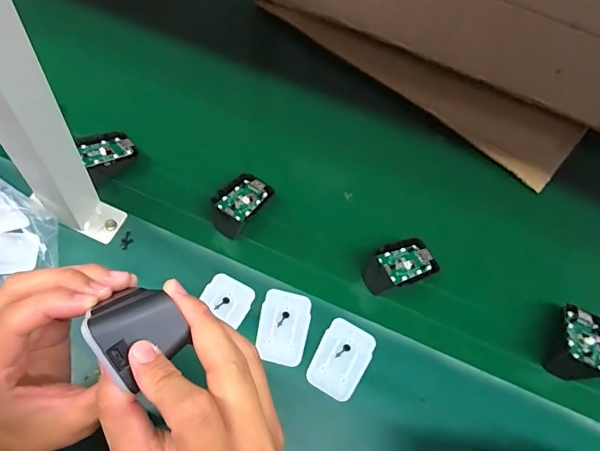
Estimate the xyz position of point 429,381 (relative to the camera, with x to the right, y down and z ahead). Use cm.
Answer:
(11.2, 14.1, 38.5)

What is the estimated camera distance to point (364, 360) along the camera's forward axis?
38.1 cm

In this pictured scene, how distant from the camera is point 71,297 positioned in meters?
0.20

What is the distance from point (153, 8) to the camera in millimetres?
896

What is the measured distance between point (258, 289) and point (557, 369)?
28.6 cm

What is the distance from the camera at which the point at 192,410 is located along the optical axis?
0.15m

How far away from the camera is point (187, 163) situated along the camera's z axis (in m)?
0.46

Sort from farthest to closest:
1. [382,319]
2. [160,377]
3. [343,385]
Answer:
[382,319]
[343,385]
[160,377]

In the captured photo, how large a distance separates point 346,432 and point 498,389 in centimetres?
14.0

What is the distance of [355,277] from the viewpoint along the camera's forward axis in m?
0.44

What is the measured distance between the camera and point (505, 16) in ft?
2.10

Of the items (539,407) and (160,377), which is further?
(539,407)

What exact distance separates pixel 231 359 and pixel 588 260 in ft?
1.45

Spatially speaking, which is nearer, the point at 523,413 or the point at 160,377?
the point at 160,377

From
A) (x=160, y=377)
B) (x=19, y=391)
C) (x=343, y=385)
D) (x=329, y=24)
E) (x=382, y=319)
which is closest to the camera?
(x=160, y=377)

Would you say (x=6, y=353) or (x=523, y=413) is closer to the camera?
(x=6, y=353)

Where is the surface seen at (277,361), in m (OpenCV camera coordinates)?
(-0.021, 0.122, 0.362)

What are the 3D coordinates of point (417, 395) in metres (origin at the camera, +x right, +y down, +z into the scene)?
(0.101, 0.152, 0.377)

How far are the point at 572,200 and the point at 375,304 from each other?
26.3cm

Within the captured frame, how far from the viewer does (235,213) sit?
40.6cm

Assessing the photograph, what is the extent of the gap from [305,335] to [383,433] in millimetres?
104

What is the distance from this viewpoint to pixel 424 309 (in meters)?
0.44

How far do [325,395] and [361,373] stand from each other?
0.04 metres
